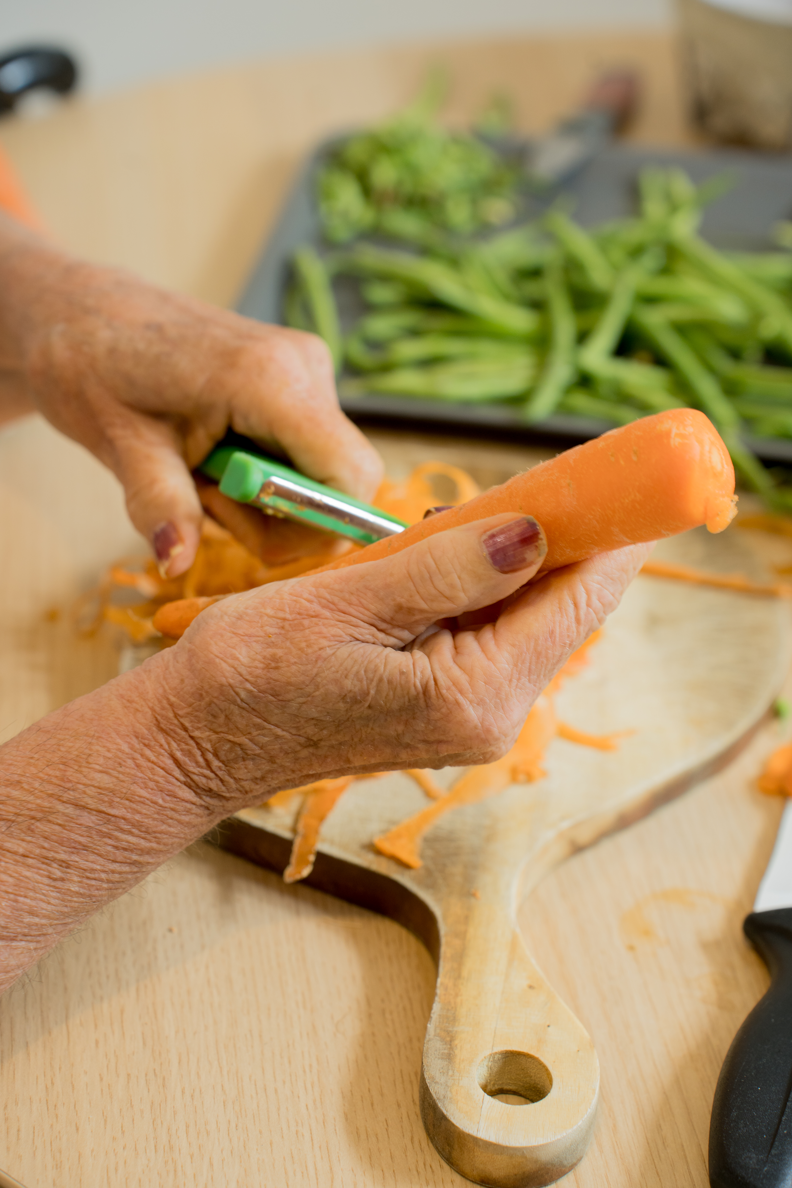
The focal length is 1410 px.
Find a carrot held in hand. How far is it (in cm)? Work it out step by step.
Pixel: (591, 494)
Opposite edges: (154, 618), (729, 461)
Size in the image = sqrt((729 - 154)^2 + (618 - 461)^2) = 596 px
Real size: about 19.2 cm
Depth = focal length * real size / size in the image = 1410 * 19.2 / 596 = 45.4 cm
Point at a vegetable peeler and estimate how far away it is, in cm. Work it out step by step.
Pixel: (293, 494)
Opposite edges: (206, 459), (393, 535)
Size in the image = sqrt((393 - 206)^2 + (535 - 459)^2) = 202 px
Real size: about 7.8 cm
Depth = focal length * real size / size in the image = 1410 * 7.8 / 202 = 54.4 cm
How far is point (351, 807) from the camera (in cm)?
57.6
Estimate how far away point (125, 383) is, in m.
0.60
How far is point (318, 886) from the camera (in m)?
0.57
